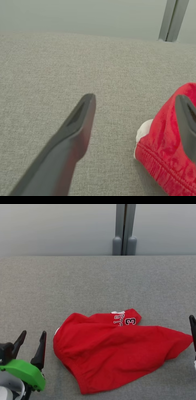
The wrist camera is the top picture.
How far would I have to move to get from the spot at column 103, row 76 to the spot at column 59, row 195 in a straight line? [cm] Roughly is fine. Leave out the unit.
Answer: 25
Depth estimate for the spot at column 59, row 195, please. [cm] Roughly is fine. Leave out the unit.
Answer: 7
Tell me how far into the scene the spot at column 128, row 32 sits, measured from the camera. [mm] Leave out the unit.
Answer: 734
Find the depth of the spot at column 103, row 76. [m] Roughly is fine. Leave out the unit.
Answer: 0.31
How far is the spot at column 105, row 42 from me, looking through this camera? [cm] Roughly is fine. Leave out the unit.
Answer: 42
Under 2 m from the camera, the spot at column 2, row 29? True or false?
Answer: True
